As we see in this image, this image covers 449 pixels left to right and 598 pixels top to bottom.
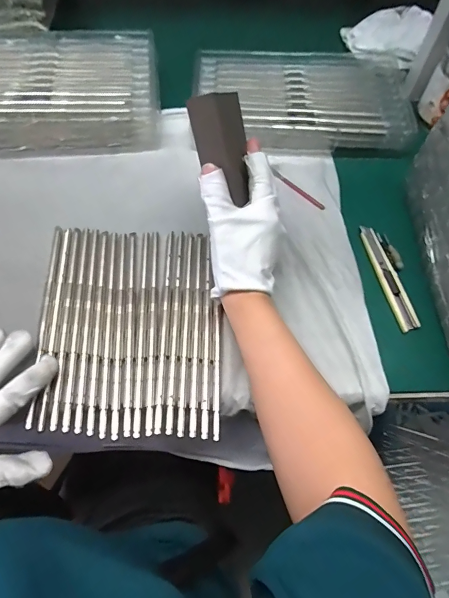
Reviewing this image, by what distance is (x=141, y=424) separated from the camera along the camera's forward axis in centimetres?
33.3

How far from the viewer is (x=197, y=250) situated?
0.429 m

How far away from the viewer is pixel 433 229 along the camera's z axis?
39.9 cm

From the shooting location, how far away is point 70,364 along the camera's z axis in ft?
1.179

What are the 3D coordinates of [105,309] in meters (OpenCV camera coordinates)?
(-0.116, 0.010, 0.386)

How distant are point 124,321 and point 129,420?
0.095 metres

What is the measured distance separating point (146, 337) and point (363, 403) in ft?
0.684

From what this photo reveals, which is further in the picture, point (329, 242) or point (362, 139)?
point (362, 139)

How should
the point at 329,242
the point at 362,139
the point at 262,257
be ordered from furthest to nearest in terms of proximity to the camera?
the point at 362,139 > the point at 329,242 > the point at 262,257

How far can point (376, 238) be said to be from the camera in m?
0.439

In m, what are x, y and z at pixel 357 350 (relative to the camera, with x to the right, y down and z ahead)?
(0.124, 0.048, 0.369)

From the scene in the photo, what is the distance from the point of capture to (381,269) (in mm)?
418

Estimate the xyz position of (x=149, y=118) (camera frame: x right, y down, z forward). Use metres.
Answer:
(-0.091, -0.219, 0.481)

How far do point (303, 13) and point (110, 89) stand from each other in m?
0.421

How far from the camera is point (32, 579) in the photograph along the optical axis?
209 millimetres

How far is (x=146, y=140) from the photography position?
49.9cm

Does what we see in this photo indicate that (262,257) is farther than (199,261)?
No

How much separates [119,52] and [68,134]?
0.473 ft

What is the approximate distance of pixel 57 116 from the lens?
0.468 metres

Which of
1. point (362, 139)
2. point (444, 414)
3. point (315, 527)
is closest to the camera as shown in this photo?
point (315, 527)

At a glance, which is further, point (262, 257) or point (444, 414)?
point (444, 414)

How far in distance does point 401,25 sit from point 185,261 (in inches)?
19.33

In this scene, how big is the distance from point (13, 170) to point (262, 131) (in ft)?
1.026
